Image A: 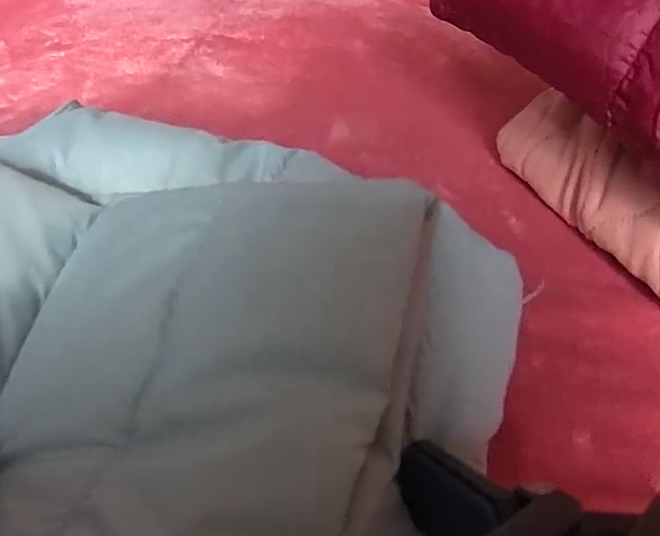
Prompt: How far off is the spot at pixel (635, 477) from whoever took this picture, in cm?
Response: approximately 17.6 centimeters

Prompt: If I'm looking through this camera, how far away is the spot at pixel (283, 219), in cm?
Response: approximately 15.2 centimeters

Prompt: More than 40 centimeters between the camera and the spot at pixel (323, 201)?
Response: no

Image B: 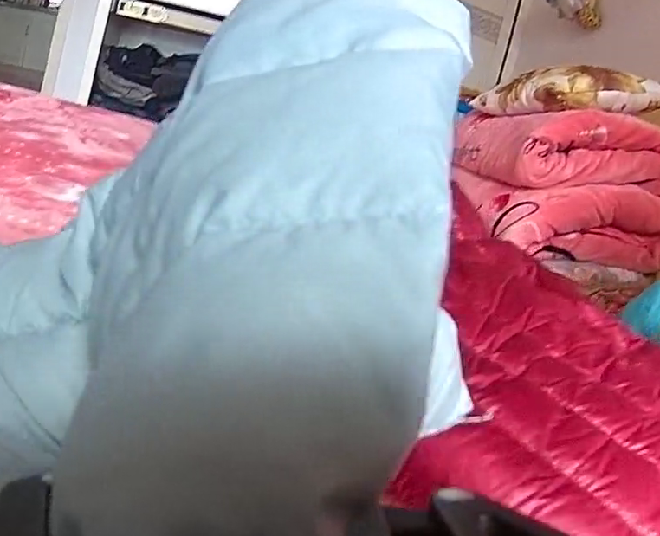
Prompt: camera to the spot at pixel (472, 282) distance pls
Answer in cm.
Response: approximately 38.5 centimeters

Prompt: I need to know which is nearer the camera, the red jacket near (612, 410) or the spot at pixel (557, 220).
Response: the red jacket near (612, 410)

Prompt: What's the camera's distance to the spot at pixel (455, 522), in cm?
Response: approximately 8.2 centimeters

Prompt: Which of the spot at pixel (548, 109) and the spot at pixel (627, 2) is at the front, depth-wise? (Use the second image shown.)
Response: the spot at pixel (548, 109)

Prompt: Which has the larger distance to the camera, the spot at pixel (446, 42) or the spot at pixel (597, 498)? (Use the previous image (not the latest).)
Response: the spot at pixel (446, 42)

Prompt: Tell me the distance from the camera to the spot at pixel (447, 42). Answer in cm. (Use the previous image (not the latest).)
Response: approximately 37.3 centimeters

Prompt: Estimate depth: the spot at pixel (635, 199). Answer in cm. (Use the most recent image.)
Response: approximately 117.1 centimeters

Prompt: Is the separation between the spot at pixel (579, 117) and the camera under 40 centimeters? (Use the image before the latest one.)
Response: yes

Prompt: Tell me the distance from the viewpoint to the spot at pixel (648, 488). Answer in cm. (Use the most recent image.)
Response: approximately 24.9 centimeters

